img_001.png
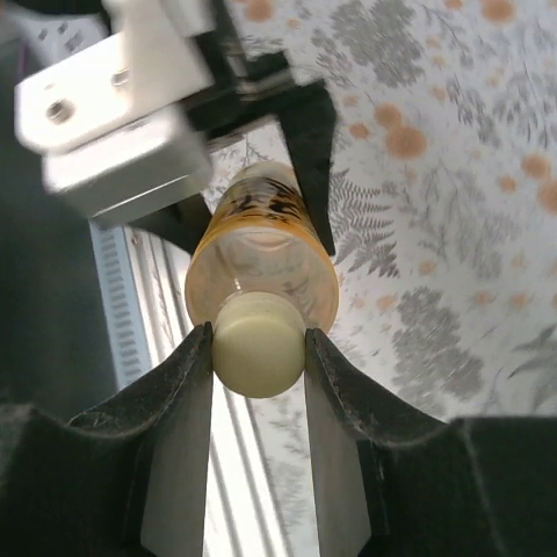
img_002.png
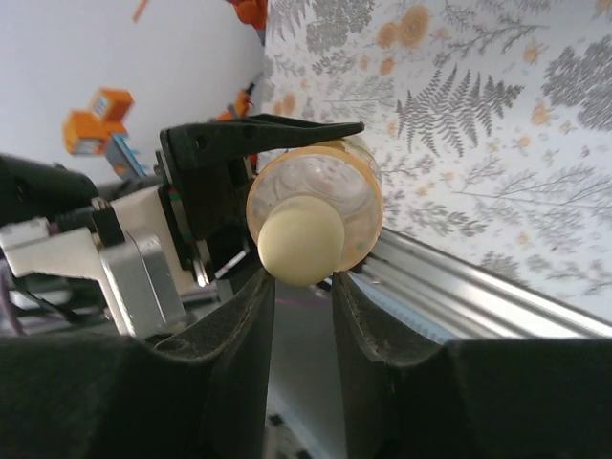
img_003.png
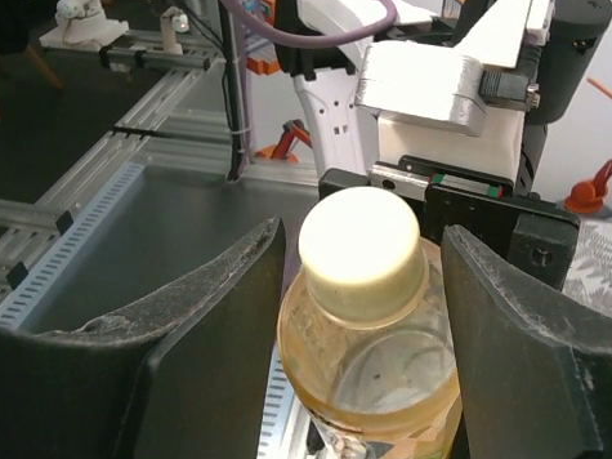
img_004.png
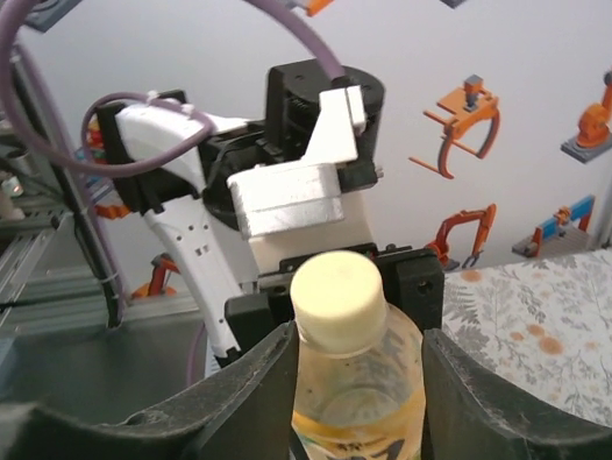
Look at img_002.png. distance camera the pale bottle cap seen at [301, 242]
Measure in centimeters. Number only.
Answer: 13.1
